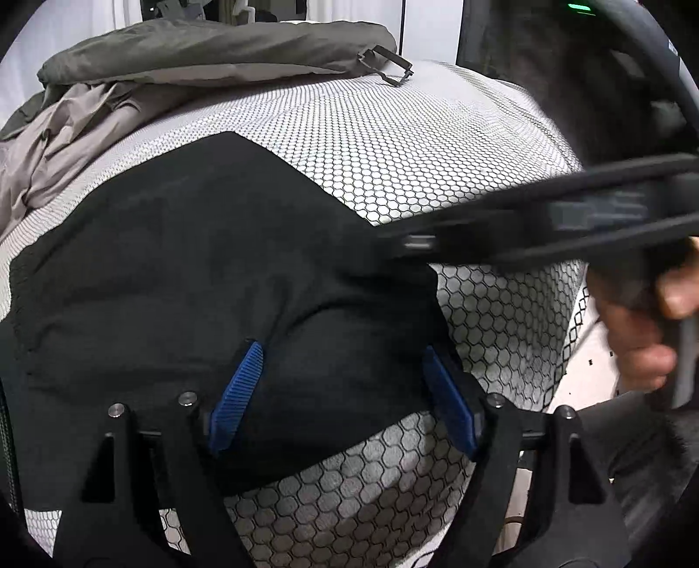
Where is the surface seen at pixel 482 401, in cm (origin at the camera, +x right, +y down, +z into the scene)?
(4.7, 4.1, 7.6)

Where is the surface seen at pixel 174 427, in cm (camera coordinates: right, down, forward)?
(-5.2, 4.5, 6.2)

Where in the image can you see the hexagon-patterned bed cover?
(415, 144)

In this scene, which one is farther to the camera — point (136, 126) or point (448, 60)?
point (448, 60)

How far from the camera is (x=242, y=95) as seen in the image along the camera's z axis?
0.463 meters

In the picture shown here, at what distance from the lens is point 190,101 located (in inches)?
19.05

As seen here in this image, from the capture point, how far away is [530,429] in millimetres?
59

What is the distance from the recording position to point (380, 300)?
143 mm

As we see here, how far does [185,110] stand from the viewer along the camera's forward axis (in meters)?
0.451

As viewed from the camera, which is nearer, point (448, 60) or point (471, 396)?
point (471, 396)

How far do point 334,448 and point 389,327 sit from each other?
0.066m

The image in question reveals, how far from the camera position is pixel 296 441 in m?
0.101

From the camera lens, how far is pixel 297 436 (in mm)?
102

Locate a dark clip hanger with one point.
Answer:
[389,66]

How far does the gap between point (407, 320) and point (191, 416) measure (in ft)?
0.360

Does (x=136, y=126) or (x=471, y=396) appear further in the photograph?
(x=136, y=126)

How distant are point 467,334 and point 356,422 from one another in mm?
77

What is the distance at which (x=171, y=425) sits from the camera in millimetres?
62

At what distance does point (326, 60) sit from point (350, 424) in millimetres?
653
